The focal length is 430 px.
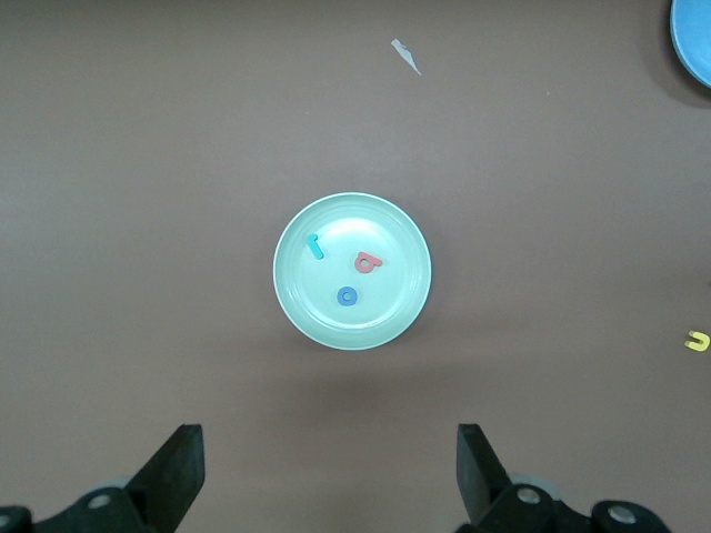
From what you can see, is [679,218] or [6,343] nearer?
[679,218]

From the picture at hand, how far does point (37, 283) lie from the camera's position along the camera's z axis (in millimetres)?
574

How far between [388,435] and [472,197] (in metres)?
0.335

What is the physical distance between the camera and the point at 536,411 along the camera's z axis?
1.871 feet

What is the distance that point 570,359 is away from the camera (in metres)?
0.563

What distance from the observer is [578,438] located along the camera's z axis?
0.572m

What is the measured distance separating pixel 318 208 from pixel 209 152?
0.530ft

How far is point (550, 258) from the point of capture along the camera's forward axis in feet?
1.814

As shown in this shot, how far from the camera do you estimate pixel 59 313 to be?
0.577 m

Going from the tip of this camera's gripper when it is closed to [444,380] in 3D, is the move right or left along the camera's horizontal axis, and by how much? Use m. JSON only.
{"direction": "right", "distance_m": 0.124}

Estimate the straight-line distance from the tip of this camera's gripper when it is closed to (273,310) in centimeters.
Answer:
41.7

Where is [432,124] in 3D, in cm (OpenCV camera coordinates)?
(9.3, -18.5, 54.3)

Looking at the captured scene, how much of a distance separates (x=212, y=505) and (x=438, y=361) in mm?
372

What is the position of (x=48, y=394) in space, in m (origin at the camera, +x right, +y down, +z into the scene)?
(-0.428, 0.170, 0.587)

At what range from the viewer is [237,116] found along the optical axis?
1.798 ft

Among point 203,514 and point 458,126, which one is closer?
point 458,126

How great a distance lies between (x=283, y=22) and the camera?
1.760ft

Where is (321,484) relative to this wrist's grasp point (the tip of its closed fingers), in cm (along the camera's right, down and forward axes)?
(-4.1, 23.0, 42.3)

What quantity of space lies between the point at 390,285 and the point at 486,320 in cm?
13.4

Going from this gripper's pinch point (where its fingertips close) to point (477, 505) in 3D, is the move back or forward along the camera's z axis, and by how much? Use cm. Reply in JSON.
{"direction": "back", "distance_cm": 4.1}

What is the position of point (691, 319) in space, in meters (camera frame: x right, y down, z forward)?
(0.432, 0.062, 0.554)

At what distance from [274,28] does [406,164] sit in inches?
9.36

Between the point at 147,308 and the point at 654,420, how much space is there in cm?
69.3

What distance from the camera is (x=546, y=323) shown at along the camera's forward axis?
56.0cm
